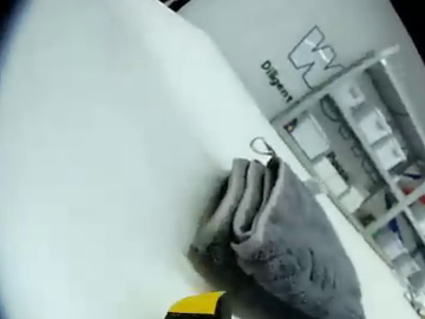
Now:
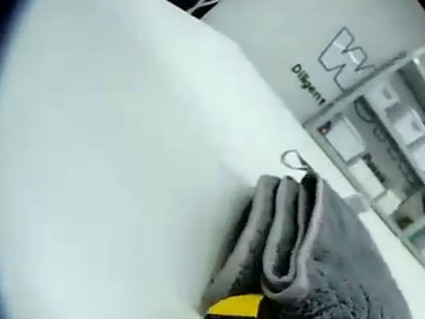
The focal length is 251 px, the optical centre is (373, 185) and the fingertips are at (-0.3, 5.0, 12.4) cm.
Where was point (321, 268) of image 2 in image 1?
[277, 228]
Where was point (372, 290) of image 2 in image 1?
[320, 252]
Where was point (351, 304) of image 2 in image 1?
[296, 254]
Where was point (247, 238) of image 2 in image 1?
[223, 207]
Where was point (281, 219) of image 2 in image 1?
[250, 191]
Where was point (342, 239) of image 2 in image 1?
[298, 211]
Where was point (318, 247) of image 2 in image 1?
[275, 213]
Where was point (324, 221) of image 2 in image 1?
[283, 195]
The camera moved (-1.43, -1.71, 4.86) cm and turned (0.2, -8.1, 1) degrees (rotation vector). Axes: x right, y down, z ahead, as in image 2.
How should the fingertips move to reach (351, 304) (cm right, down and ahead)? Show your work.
Match in image 1: (296, 254)
Lens distortion: too large to triangulate
Depth by eye ≈ 13.3 cm
Right of the camera ≈ -1.3 cm
Down from the camera ≈ 6.8 cm
From the fingertips = (right, down, depth) − fingertips = (-1.3, 6.8, 13.3) − (-0.3, 5.0, 12.4) = (-1.0, 1.8, 0.9) cm
Between the fingers? maybe
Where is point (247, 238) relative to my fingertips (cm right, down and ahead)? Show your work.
Match in image 1: (223, 207)
Lens distortion: too large to triangulate
Depth by eye ≈ 13.1 cm
Right of the camera ≈ -7.4 cm
Down from the camera ≈ 3.1 cm
From the fingertips = (right, down, depth) − fingertips = (-7.4, 3.1, 13.1) − (-0.3, 5.0, 12.4) = (-7.1, -1.9, 0.7) cm
Between the fingers? no
